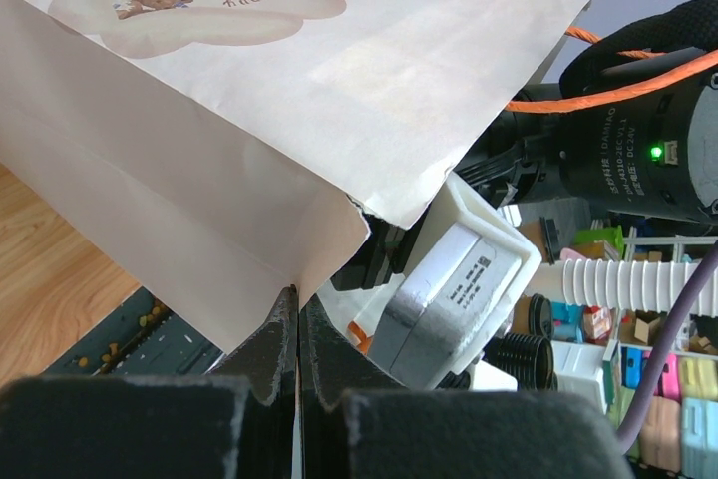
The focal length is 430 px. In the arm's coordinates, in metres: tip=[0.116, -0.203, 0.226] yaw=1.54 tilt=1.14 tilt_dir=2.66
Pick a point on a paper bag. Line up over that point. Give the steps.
Paper bag: at (208, 124)
Going straight down, the gripper lands at: (299, 294)
Gap right in the picture ≈ -0.039 m
Gap up in the picture ≈ 0.049 m
Picture right, in the arm's axes = (cos(yaw), sin(yaw)) = (cos(1.54), sin(1.54)) = (0.031, 1.000)
Picture up, in the arm's axes = (-sin(yaw), cos(yaw)) = (-1.000, 0.031)
Move = gap right × picture right + gap up × picture up = -0.039 × (0.031, 1.000) + 0.049 × (-1.000, 0.031) = (-0.050, -0.037) m
Goal = tip + move = (0.116, -0.203) + (-0.050, -0.037) = (0.066, -0.240) m
Distance to move = √((-0.050)² + (-0.037)²) = 0.062 m
Already lined up (within 0.02 m)? 0.062 ≥ 0.02, so no
